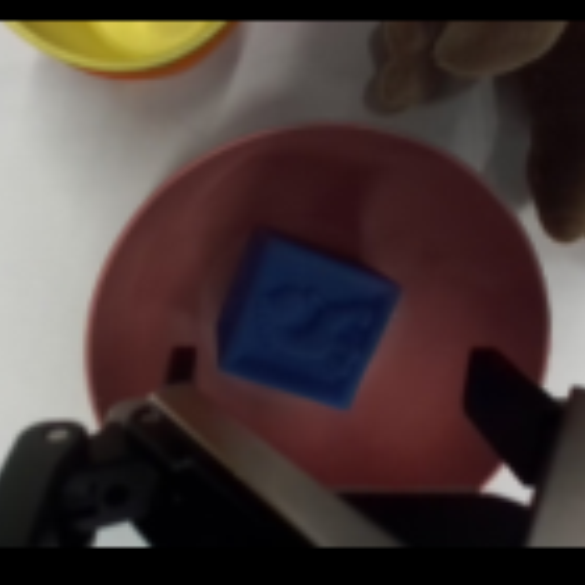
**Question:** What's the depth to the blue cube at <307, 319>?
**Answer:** 214 millimetres

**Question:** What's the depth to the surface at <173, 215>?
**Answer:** 199 millimetres

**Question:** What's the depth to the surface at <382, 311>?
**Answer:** 218 millimetres

